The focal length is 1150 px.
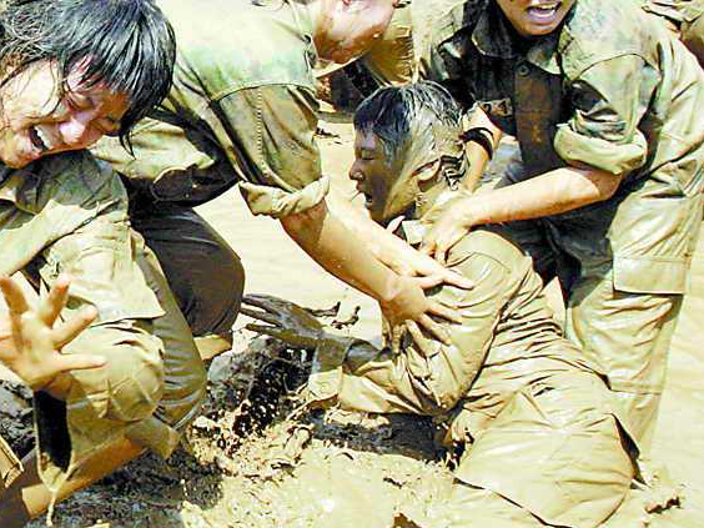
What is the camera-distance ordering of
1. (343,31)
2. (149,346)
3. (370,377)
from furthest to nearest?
(370,377), (343,31), (149,346)

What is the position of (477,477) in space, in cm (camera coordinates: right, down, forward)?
(37, 63, 352)

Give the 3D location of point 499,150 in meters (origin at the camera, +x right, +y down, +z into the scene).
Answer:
(0.57, -0.44, 4.57)

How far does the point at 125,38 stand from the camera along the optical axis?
7.99ft

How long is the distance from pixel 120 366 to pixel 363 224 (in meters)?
1.31

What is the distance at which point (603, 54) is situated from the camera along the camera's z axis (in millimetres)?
3489

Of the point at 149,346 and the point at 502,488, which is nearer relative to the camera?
the point at 149,346

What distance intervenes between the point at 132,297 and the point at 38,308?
32cm

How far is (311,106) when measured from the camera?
3113 mm

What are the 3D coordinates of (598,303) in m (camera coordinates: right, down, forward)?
(0.79, 0.13, 3.89)

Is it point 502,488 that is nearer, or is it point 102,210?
point 102,210

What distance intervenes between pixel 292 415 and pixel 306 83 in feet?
4.63

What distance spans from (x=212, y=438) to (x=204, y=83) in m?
1.37

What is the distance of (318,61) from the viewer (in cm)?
328

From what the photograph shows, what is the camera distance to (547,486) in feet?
11.5

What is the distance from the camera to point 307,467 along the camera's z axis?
12.8 feet

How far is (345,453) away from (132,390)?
157 cm

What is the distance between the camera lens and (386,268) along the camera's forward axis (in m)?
3.56

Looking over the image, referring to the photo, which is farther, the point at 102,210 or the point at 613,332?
the point at 613,332

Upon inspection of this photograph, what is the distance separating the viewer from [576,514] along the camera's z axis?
355cm

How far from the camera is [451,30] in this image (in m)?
3.86

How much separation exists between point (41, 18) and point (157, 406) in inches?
41.7

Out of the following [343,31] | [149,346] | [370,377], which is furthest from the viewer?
[370,377]
